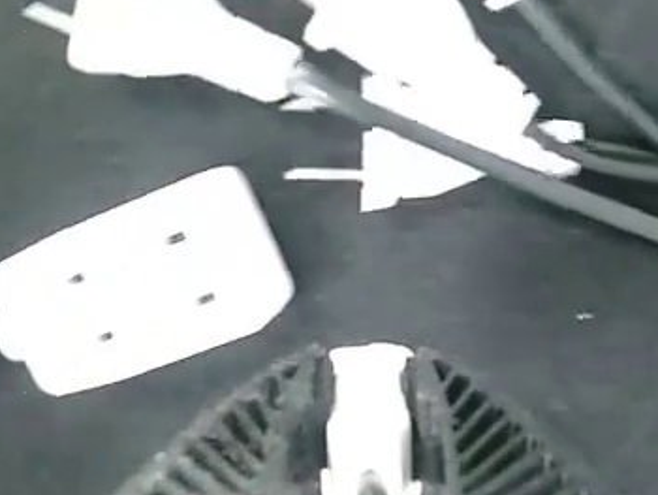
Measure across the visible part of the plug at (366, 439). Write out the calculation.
Physical size ≈ 1.2 cm
Opposite edges: (327, 442), (411, 437)
Apparent size = √((411 - 327)² + (442 - 437)²) = 84 px
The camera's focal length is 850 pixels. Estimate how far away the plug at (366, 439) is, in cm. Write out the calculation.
Depth = focal length · physical size / apparent size = 850 · 1.2 / 84 = 12.1 cm
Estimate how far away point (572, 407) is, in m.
0.170
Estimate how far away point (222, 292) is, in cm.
16.4
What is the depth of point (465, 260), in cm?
16.6
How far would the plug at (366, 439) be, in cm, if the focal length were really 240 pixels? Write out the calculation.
Depth = focal length · physical size / apparent size = 240 · 1.2 / 84 = 3.4 cm
